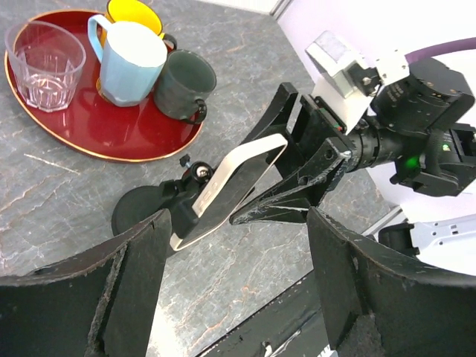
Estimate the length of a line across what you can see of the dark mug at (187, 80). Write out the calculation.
True size ~ 11.7 cm
Edges: (175, 118), (196, 54)
Size in the image = sqrt((196 - 175)**2 + (118 - 54)**2) = 67 px
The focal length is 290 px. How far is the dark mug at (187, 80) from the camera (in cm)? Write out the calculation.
Depth = focal length * true size / size in the image = 290 * 11.7 / 67 = 50.6 cm
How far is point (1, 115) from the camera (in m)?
0.383
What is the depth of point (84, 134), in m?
0.427
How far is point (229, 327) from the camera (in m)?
0.423
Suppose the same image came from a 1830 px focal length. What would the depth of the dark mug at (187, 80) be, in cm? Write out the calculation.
Depth = focal length * true size / size in the image = 1830 * 11.7 / 67 = 319.6 cm
